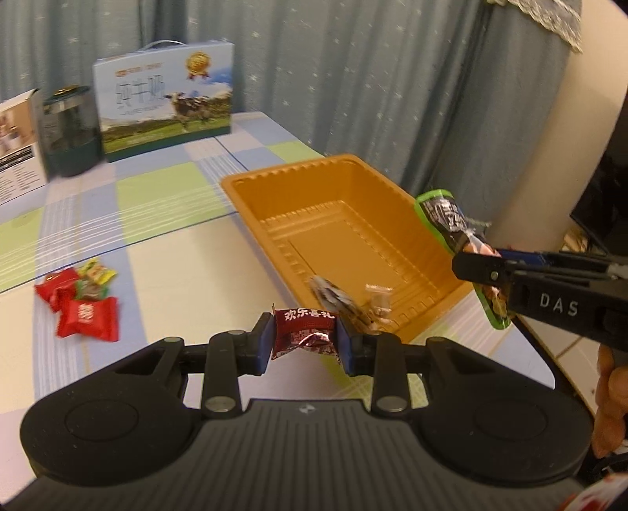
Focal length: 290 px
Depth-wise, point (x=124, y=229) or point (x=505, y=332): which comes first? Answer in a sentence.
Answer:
I'd say point (x=505, y=332).
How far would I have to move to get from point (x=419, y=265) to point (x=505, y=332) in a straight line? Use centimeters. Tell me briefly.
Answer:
Estimated: 14.9 cm.
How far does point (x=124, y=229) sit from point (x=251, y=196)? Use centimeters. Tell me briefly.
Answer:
Just about 18.4 cm.
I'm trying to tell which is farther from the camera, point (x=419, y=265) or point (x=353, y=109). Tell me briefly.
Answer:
Point (x=353, y=109).
